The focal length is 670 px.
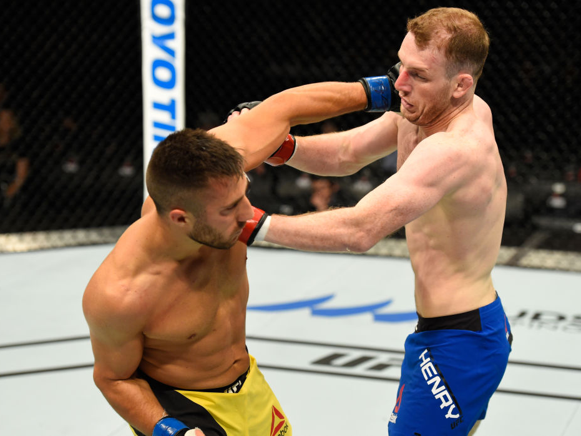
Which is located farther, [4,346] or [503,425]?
[4,346]

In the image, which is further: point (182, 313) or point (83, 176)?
point (83, 176)

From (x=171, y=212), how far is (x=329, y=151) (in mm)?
719

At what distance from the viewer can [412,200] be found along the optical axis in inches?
58.4

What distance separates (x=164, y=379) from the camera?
59.7 inches

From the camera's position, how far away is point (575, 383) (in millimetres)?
2722

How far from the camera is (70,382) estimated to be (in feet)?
9.12

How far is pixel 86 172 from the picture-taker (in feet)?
20.2

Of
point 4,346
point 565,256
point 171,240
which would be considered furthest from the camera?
point 565,256

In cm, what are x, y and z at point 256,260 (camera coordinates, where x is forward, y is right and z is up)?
(445, -22, -28)

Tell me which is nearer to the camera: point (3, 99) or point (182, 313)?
point (182, 313)

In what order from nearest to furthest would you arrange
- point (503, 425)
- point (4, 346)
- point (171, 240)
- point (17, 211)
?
1. point (171, 240)
2. point (503, 425)
3. point (4, 346)
4. point (17, 211)

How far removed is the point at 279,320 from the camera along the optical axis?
337cm

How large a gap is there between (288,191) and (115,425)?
325cm

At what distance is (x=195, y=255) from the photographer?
148cm

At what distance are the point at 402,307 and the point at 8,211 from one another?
353 centimetres

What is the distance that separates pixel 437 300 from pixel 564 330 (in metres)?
1.86

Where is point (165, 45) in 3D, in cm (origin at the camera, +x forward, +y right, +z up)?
(401, -74, 102)

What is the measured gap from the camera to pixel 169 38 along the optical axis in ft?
13.2

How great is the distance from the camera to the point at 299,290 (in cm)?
383

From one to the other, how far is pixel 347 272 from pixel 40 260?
2.01 m

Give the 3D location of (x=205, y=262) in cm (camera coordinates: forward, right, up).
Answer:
(150, -19, -10)

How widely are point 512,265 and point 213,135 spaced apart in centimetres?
337
